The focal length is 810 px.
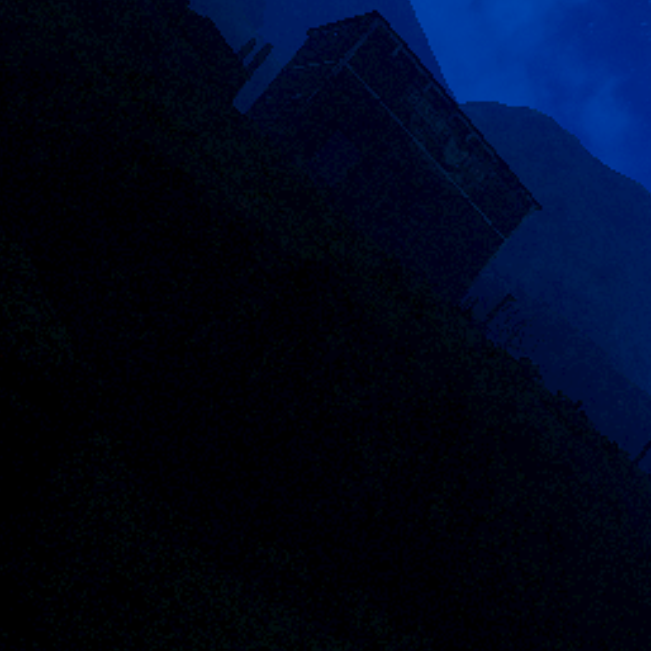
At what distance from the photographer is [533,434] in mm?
18545

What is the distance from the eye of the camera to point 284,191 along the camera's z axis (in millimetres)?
19340

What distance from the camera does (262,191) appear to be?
1882 cm

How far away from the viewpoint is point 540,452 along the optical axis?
60.0ft

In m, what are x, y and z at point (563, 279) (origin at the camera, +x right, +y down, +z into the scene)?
(19.07, -3.66, 63.24)

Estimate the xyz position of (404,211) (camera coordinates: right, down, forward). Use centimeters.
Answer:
(335, -453, 3359)

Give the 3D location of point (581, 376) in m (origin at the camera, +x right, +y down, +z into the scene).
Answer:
(15.95, 3.10, 48.59)

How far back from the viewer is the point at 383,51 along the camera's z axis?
105ft

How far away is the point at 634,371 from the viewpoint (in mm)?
62178

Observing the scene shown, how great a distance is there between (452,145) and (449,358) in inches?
699

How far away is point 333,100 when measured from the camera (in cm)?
3186

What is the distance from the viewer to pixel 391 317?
17212mm

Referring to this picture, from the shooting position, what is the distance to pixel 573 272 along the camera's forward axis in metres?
64.0
